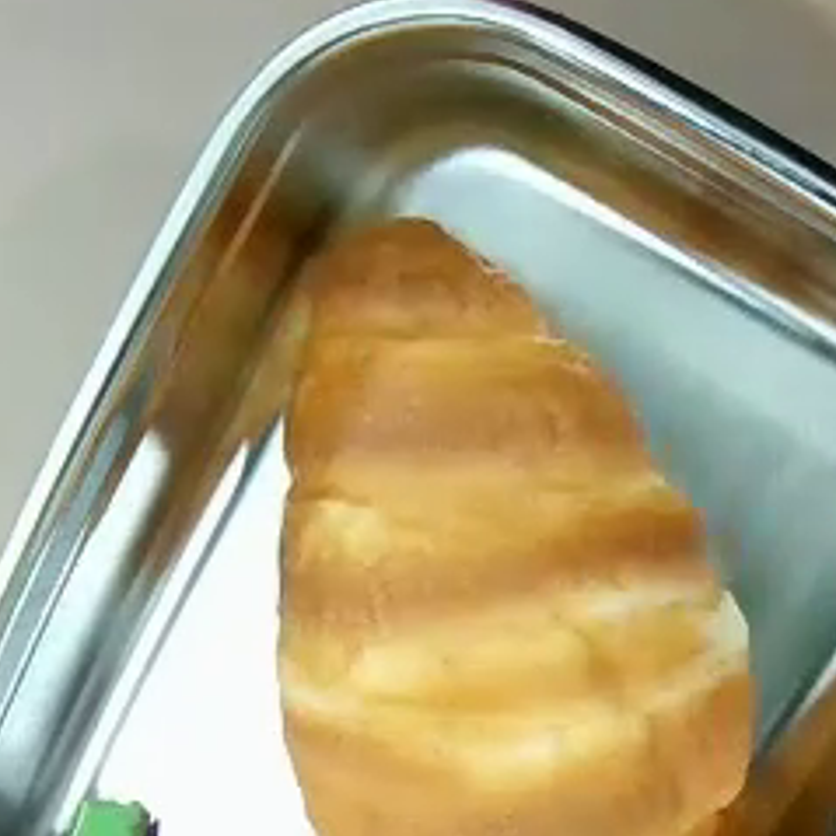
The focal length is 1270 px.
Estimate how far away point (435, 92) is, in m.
0.17
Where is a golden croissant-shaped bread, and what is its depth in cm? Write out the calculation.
Position in the image: (515, 694)
Opposite edges: (281, 675), (746, 675)
Span in pixels = 746 - 281 = 465 px
Actual span ≈ 6.5 cm
Distance = focal length × actual span / span in pixels = 1270 × 6.5 / 465 = 17.8 cm
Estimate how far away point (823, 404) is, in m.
0.19
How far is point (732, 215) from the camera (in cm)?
17.5
